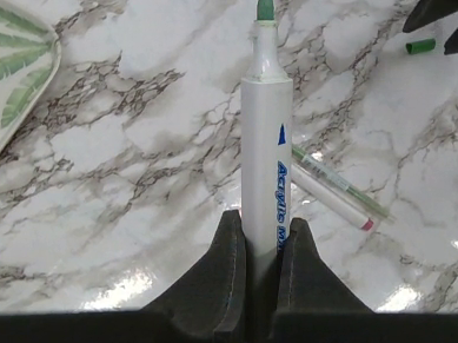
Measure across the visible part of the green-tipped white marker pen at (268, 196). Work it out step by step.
Actual span ≈ 1.1 cm
Edges: (241, 196), (289, 196)
Apparent span = 289 − 241 = 48 px
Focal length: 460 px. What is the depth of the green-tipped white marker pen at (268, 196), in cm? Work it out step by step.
Distance = focal length × actual span / apparent span = 460 × 1.1 / 48 = 10.5 cm
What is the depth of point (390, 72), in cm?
46.9
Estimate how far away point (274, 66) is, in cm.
10.4
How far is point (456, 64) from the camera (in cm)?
49.1
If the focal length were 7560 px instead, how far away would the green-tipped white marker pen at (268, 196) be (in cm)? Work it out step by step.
Distance = focal length × actual span / apparent span = 7560 × 1.1 / 48 = 173.2 cm
